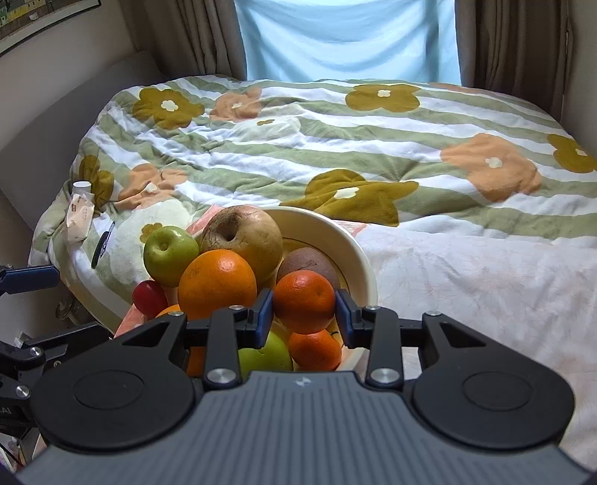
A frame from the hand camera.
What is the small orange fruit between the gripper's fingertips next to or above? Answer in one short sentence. It is above another small orange fruit, next to the larger orange.
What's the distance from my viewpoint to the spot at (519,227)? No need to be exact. It's about 459 millimetres away.
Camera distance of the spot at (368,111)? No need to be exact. 828 millimetres, roughly.
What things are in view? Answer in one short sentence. There is a black gripper, a bowl of mixed fruit, a bed with striped floral bedding, a small bottle, curtains and part of a picture frame.
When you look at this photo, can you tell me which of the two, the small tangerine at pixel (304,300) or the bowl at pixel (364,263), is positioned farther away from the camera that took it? It's the bowl.
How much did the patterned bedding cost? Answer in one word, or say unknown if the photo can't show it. Unknown
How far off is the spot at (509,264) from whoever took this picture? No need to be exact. That's 217 millimetres.
